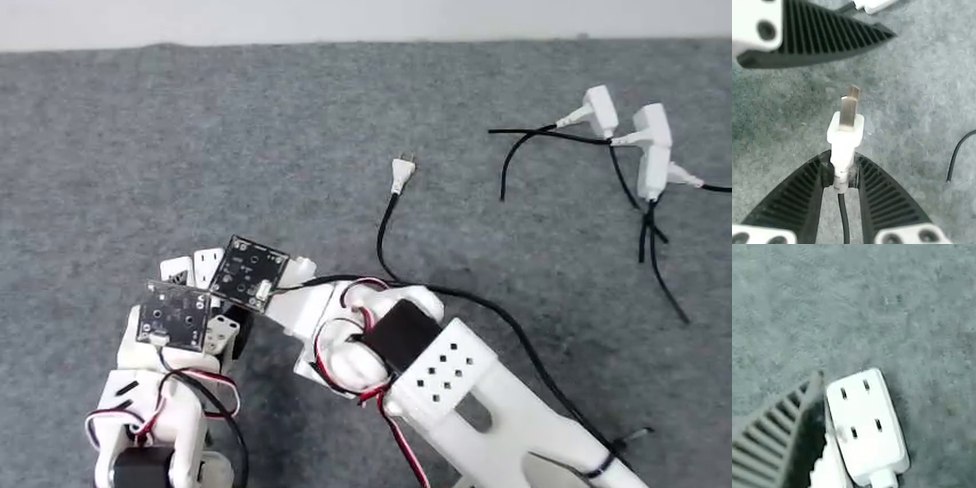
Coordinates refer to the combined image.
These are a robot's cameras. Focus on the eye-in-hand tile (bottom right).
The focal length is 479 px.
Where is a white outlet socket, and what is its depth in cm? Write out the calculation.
Location: (868, 428)
Edges: (837, 444), (898, 423)
Apparent size = √((898 − 837)² + (444 − 423)²) = 65 px
Actual size ≈ 2.9 cm
Distance = focal length × actual size / apparent size = 479 × 2.9 / 65 = 21.4 cm
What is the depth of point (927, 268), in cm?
30.8
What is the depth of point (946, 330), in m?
0.273
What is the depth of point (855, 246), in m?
0.336
